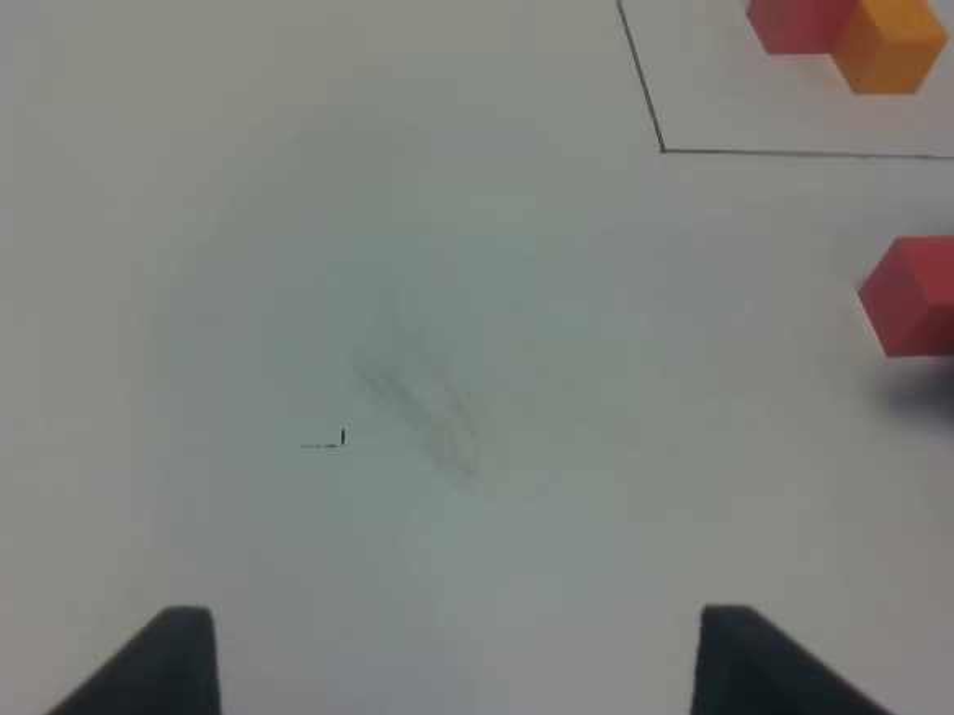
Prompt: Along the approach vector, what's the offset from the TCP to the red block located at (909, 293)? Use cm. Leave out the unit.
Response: 34.1

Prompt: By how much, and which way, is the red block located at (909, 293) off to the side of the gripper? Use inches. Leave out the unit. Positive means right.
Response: 8.5

